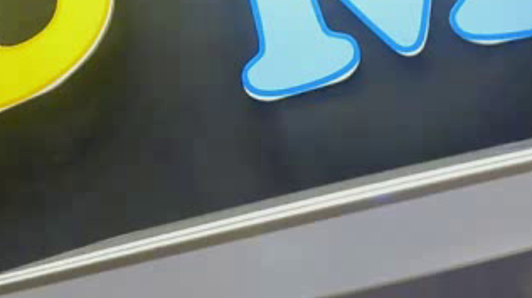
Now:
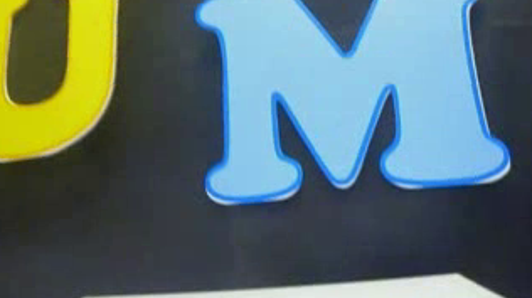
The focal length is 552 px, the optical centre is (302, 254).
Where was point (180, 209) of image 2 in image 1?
[208, 131]
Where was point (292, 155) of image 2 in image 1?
[342, 30]
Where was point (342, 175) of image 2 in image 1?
[408, 41]
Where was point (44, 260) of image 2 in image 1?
[62, 217]
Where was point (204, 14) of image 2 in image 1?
out of view
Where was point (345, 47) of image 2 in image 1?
out of view
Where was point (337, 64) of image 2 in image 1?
out of view
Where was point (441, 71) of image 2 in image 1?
out of view
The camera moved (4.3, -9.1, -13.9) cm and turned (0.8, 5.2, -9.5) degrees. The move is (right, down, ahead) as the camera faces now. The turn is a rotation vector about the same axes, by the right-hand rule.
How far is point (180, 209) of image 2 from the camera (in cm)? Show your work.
Match in image 1: (208, 131)
Lens distortion: too large to triangulate
Depth ≈ 63.3 cm
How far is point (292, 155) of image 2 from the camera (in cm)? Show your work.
Match in image 1: (342, 30)
Lens distortion: too large to triangulate
Depth ≈ 61.3 cm
